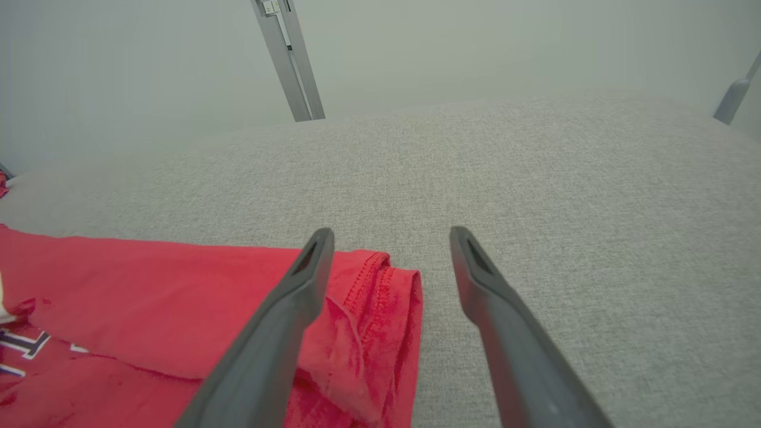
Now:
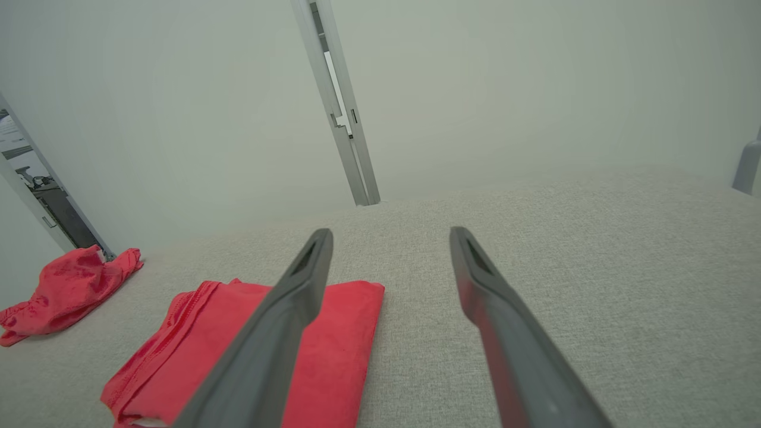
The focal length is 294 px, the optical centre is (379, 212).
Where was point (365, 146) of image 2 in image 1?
[304, 46]
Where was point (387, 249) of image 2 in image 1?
[294, 181]
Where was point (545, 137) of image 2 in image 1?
[521, 50]
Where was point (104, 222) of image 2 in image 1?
out of view
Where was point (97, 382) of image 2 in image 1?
out of view
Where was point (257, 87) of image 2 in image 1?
out of view
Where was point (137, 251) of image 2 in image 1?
[1, 174]
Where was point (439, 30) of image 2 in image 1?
out of view
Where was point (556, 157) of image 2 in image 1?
[530, 78]
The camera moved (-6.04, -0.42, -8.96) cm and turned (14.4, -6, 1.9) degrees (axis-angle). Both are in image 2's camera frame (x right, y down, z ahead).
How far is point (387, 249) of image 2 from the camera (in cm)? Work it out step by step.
Match in image 1: (294, 181)
Lens distortion: small
Without the rotation = (294, 181) rotated by (-14.4, 6, -1.9) degrees = (326, 258)
Parallax in x = 326 − 387 = -61 px
Pixels from centre = 326 − 379 = -53 px
Depth = (focal length × move right − pixels from centre × move ahead) / parallax = (294 × (-6.04) − (-53) × (-8.96)) / (-61) = (-1775.76 − 474.88) / (-61) = -2250.64 / (-61) = 36.9 cm
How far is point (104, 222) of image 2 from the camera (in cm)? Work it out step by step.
Match in image 1: out of view, so can't triangulate
Estimated depth ≈ 100.0 cm
